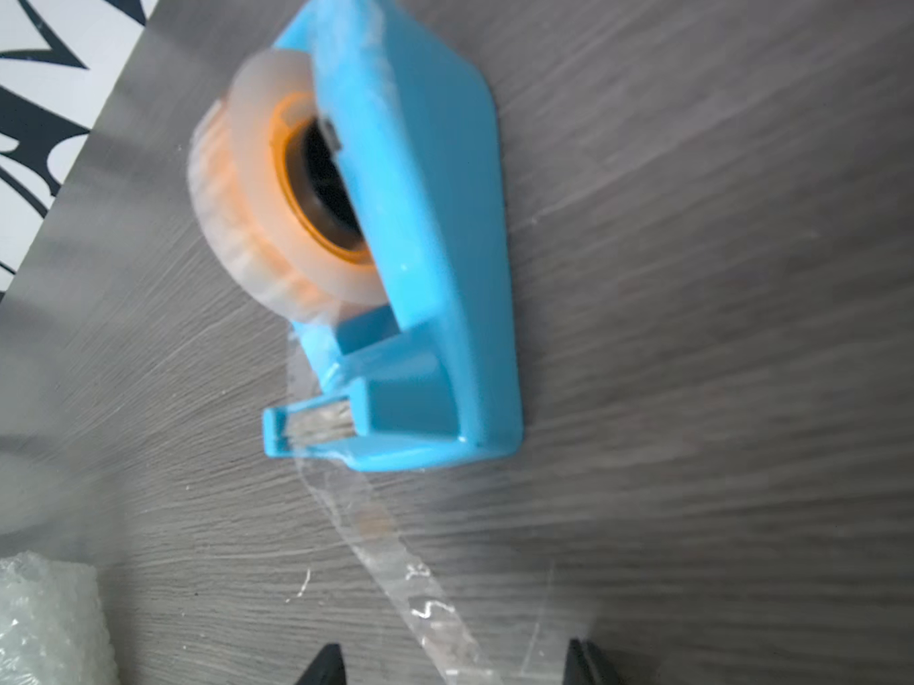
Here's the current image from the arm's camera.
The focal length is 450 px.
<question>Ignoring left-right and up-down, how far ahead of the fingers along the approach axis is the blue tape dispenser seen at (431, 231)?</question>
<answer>Something like 3.5 centimetres.</answer>
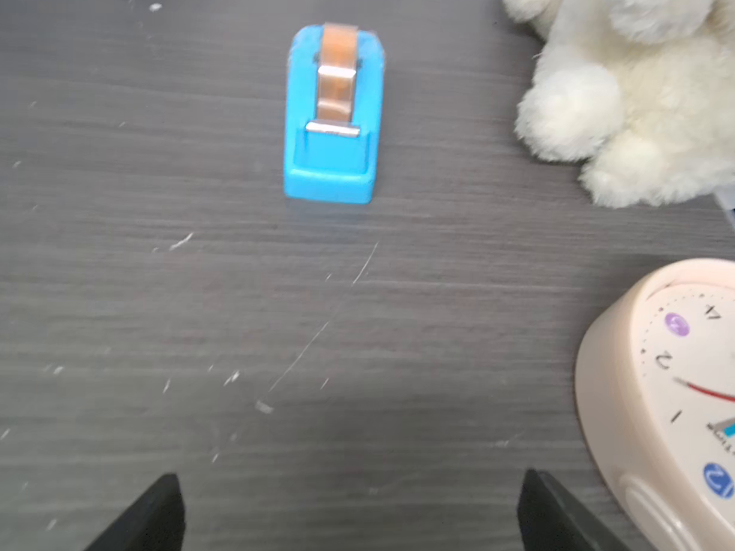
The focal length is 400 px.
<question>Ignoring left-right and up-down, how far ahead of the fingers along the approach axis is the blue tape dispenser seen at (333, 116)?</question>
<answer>Something like 16.4 centimetres.</answer>
